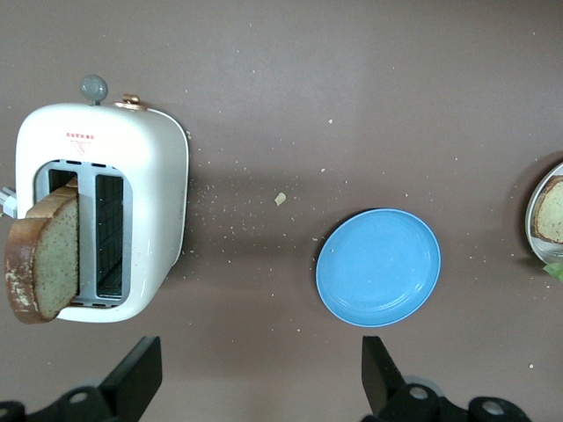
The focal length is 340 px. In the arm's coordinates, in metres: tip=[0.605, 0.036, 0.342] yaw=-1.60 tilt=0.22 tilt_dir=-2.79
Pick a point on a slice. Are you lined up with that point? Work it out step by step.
Slice: at (41, 246)
Where the gripper would land: (257, 190)
Gap right in the picture ≈ -0.173 m
Gap up in the picture ≈ 0.009 m (as if seen from straight overhead; perspective puts the point's pixel below the landing spot)
Picture right, in the arm's axes = (cos(yaw), sin(yaw)) = (cos(-1.60), sin(-1.60)) = (-0.029, -1.000)
Picture up, in the arm's axes = (-sin(yaw), cos(yaw)) = (1.000, -0.029)
Move = gap right * picture right + gap up * picture up = -0.173 * (-0.029, -1.000) + 0.009 * (1.000, -0.029) = (0.014, 0.173) m
New position = tip + move = (0.605, 0.036) + (0.014, 0.173) = (0.619, 0.209) m
Distance to move = sqrt(0.014^2 + 0.173^2) = 0.174 m
Lined up (within 0.02 m)? 0.174 >= 0.02, so no
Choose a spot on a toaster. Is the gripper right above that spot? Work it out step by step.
Toaster: at (124, 149)
Where the gripper would land: (257, 190)
Gap right in the picture ≈ -0.120 m
Gap up in the picture ≈ 0.078 m
Picture right, in the arm's axes = (cos(yaw), sin(yaw)) = (cos(-1.60), sin(-1.60)) = (-0.029, -1.000)
Picture up, in the arm's axes = (-sin(yaw), cos(yaw)) = (1.000, -0.029)
Move = gap right * picture right + gap up * picture up = -0.120 * (-0.029, -1.000) + 0.078 * (1.000, -0.029) = (0.081, 0.118) m
New position = tip + move = (0.605, 0.036) + (0.081, 0.118) = (0.686, 0.154) m
Distance to move = sqrt(0.081^2 + 0.118^2) = 0.143 m
Lined up (within 0.02 m)? 0.143 >= 0.02, so no
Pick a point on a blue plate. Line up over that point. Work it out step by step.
Blue plate: at (378, 264)
Where the gripper would land: (257, 190)
Gap right in the picture ≈ 0.187 m
Gap up in the picture ≈ -0.126 m
Picture right, in the arm's axes = (cos(yaw), sin(yaw)) = (cos(-1.60), sin(-1.60)) = (-0.029, -1.000)
Picture up, in the arm's axes = (-sin(yaw), cos(yaw)) = (1.000, -0.029)
Move = gap right * picture right + gap up * picture up = 0.187 * (-0.029, -1.000) + (-0.126) * (1.000, -0.029) = (-0.131, -0.183) m
New position = tip + move = (0.605, 0.036) + (-0.131, -0.183) = (0.474, -0.147) m
Distance to move = sqrt((-0.131)^2 + (-0.183)^2) = 0.225 m
Lined up already (within 0.02 m)? 0.225 >= 0.02, so no
